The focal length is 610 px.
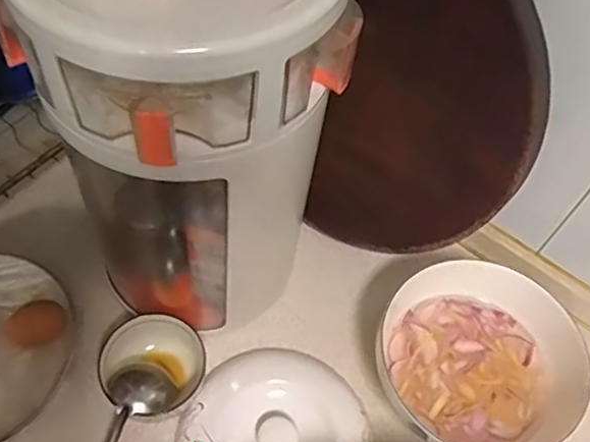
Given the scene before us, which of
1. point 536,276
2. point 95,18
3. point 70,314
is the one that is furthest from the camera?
point 536,276

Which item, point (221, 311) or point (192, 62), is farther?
point (221, 311)

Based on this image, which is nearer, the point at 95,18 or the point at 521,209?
the point at 95,18

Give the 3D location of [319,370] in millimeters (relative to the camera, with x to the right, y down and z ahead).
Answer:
(27, 164, 673)

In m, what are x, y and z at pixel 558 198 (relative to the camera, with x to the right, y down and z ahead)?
(0.280, -0.024, 0.661)

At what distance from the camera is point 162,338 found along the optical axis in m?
0.643

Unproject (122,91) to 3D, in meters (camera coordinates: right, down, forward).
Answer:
(-0.104, -0.078, 0.364)

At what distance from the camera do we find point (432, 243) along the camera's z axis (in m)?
0.645

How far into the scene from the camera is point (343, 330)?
708mm

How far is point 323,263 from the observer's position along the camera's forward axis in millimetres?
748

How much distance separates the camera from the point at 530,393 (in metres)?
0.646

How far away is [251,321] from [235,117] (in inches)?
13.53

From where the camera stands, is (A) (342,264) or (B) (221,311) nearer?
(B) (221,311)

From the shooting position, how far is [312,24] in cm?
37.5

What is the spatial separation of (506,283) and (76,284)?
48.5 centimetres

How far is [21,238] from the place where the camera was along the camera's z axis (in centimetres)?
69.5

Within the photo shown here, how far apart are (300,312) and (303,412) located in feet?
0.424

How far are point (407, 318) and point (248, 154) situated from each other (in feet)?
1.081

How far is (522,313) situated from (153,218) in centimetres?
41.7

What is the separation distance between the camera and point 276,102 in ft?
1.335

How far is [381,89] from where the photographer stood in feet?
2.011

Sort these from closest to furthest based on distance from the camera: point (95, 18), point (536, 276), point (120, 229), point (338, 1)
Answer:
1. point (95, 18)
2. point (338, 1)
3. point (120, 229)
4. point (536, 276)

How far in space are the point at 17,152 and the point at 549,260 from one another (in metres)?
0.642
